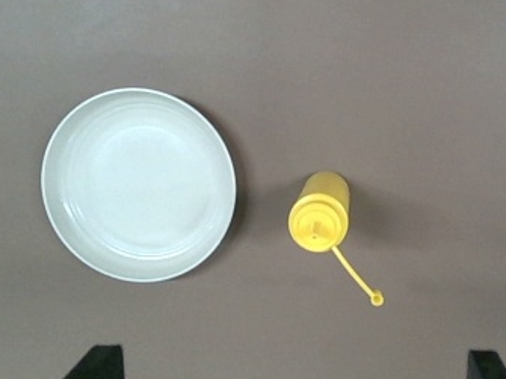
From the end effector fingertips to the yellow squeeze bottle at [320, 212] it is twenty-nine centimetres.
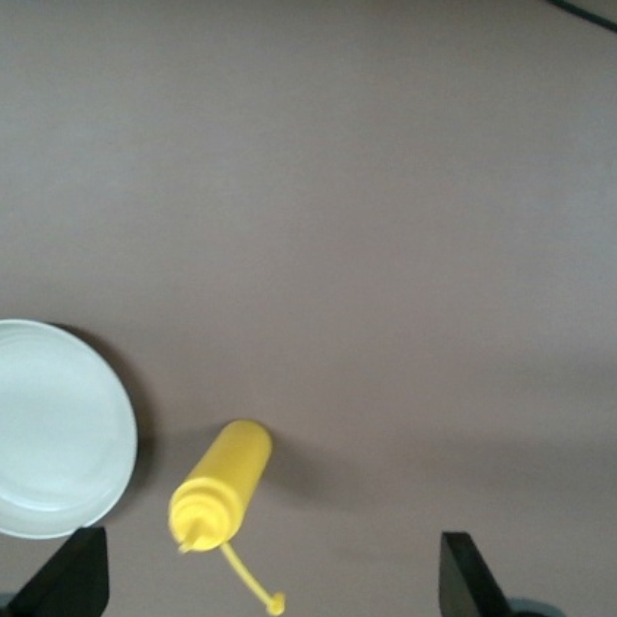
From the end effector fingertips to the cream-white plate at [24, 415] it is forty-two centimetres.
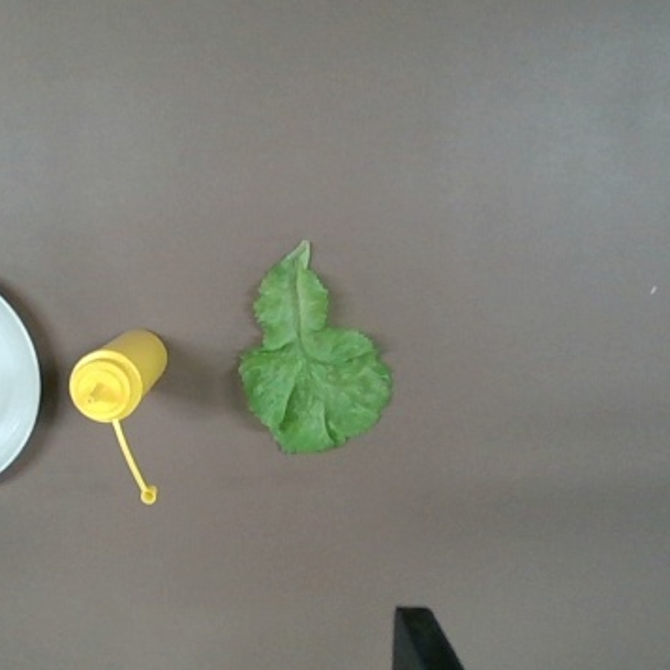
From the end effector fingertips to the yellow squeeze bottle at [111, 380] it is thirty centimetres.
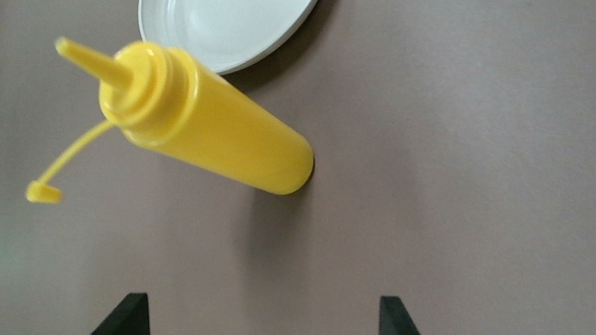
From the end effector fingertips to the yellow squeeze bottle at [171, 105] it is nine centimetres.
